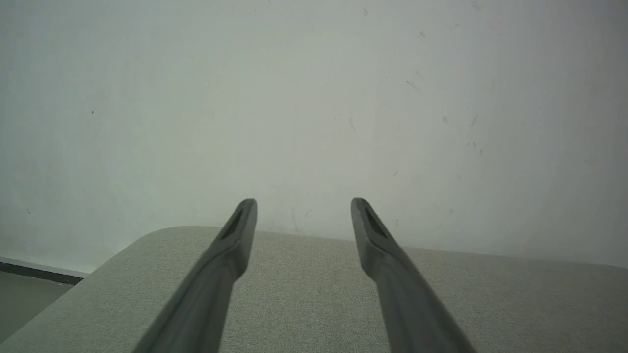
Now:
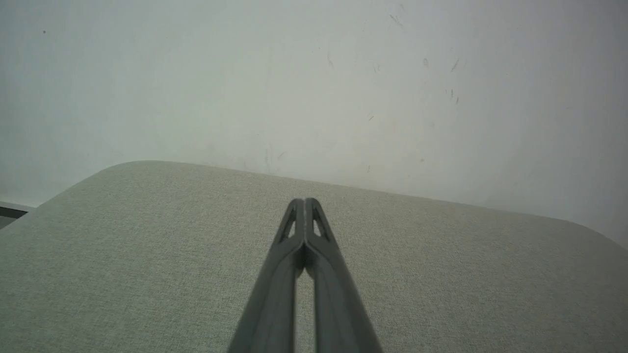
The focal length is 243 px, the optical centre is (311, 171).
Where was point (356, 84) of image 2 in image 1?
[378, 143]
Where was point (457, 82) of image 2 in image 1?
[478, 135]
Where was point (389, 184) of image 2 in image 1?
[419, 238]
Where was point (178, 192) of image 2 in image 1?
hidden
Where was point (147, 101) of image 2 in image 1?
[181, 167]
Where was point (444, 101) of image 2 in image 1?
[468, 154]
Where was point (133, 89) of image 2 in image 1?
[169, 157]
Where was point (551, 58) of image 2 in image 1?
[570, 106]
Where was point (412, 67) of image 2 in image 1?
[432, 125]
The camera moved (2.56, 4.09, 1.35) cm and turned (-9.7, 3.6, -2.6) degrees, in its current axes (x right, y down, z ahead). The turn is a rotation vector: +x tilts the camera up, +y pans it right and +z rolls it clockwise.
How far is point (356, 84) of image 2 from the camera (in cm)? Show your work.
In image 1: (378, 143)
Lens distortion: small
Corrected for the turn = (378, 143) rotated by (9.7, -3.6, 2.6) degrees = (366, 104)
Disparity in y = 104 - 84 = 20 px
Pixels from centre = 104 - 171 = -67 px
Depth = (focal length · move down - pixels from centre · move ahead) / disparity = (243 · 4.09 - (-67) · 1.35) / 20 = (993.87 - (-90.45)) / 20 = 1084.32 / 20 = 54.2 cm
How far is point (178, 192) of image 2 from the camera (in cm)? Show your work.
In image 1: hidden, so can't triangulate
Depth by eye ≈ 37.3 cm
